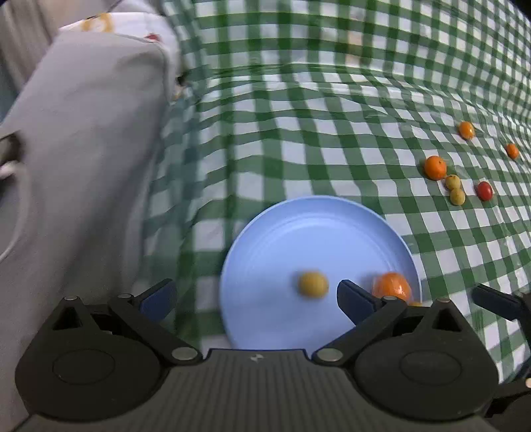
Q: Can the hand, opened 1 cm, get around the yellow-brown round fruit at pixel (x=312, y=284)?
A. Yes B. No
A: B.
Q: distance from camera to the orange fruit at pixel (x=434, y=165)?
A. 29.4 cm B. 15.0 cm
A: A.
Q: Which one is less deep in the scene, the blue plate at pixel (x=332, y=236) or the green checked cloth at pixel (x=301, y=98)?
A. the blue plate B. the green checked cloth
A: A.
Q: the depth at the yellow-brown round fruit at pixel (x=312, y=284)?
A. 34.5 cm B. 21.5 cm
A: B.
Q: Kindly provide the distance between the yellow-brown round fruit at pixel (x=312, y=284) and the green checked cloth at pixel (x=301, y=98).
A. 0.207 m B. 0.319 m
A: B.
